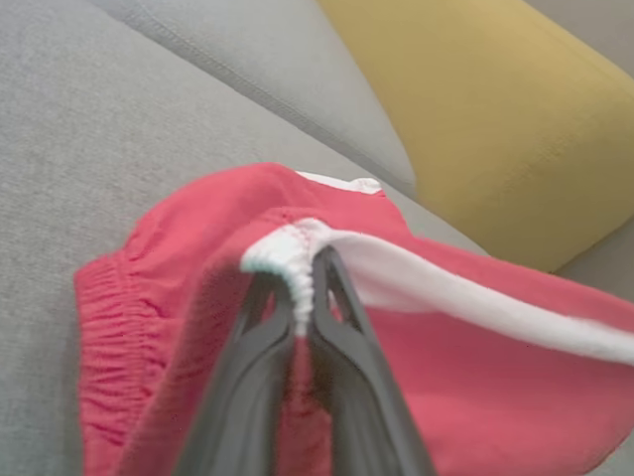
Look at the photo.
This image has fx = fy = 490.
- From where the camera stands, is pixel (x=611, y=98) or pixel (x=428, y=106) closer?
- pixel (x=611, y=98)
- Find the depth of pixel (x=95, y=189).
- 212 mm
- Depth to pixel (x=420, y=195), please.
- 882 mm
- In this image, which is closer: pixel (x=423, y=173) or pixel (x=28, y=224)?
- pixel (x=28, y=224)
